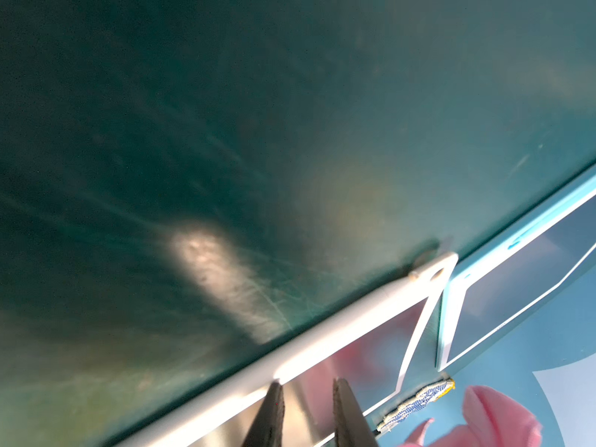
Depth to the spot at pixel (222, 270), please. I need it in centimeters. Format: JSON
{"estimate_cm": 5.5}

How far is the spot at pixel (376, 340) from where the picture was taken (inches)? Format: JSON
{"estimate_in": 4.8}

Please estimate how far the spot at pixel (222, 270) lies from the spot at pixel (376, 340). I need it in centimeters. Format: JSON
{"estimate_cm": 9.8}

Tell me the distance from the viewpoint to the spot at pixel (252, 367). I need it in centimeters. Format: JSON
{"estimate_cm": 8.9}

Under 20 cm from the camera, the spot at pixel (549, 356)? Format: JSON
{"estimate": false}

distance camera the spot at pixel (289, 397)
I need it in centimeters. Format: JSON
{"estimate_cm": 11.4}

